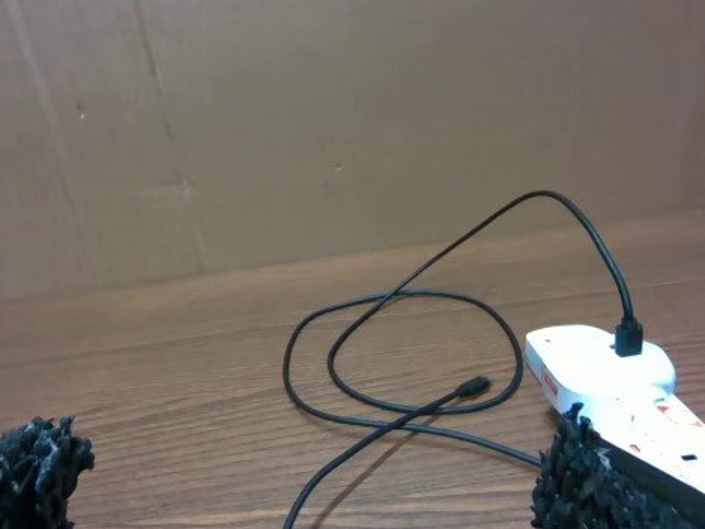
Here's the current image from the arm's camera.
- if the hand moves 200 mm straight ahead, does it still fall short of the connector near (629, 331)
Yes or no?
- no
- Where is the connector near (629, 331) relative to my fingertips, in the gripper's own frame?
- It's 0.183 m right, 0.079 m down and 0.171 m forward.
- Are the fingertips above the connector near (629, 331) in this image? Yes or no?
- No.
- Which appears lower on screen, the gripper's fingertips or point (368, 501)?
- Point (368, 501) is lower in the camera image.
